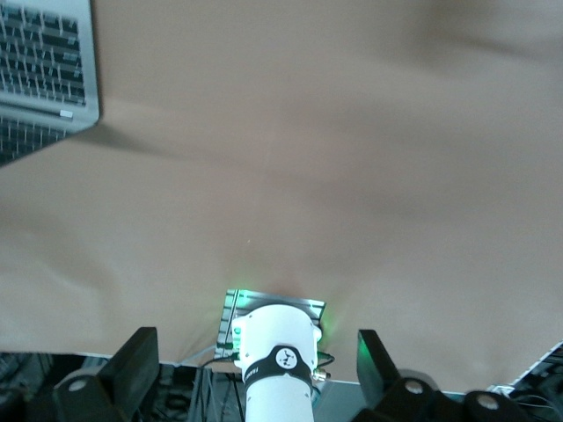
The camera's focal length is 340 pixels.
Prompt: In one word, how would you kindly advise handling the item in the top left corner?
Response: Gently

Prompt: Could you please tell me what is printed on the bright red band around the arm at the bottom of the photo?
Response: The band is black, with a round white logo.

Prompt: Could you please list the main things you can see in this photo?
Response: Computer keyboards, white robot arm, black gripper fingers, cables, pale tabletop

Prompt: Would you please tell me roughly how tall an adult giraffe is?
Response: About 5 metres

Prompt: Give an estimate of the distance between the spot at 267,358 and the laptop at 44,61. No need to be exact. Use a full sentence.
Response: The actual distance between the spot at 267,358 and the laptop at 44,61 is close to 536 millimeters.

